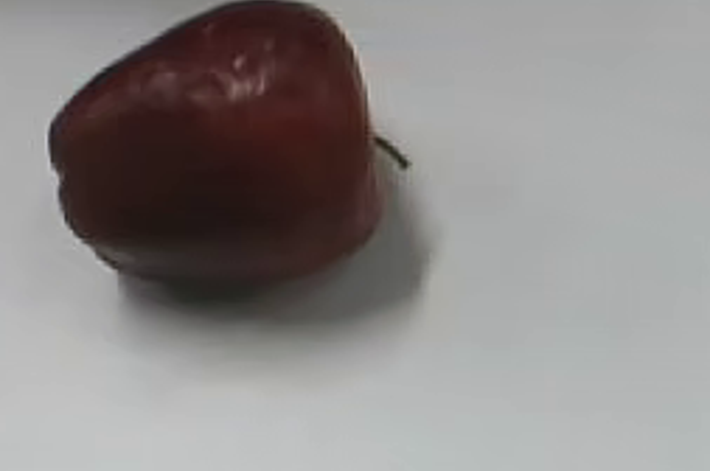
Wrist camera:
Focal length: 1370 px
Operator: From this photo, how wide is the red apple? Use cm.
Robot: The red apple is approximately 7.6 centimeters in width.
Operator: What distance is the red apple from the camera at? Use cm.
Robot: Looking through the camera, the red apple is about 31.6 centimeters away.
